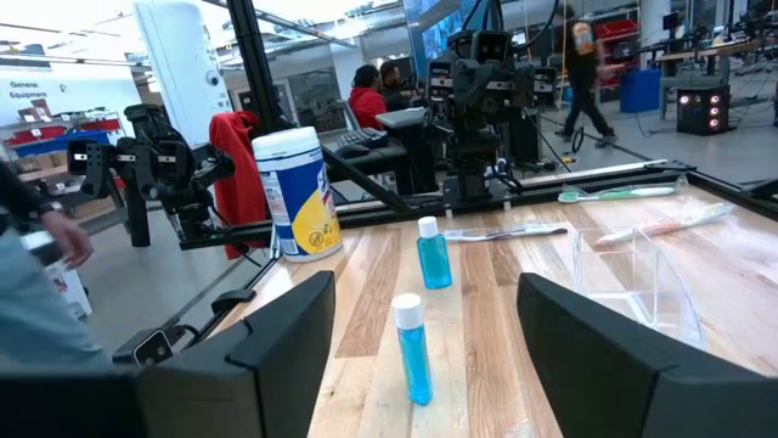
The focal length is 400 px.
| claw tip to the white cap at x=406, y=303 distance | 20.8 centimeters. |
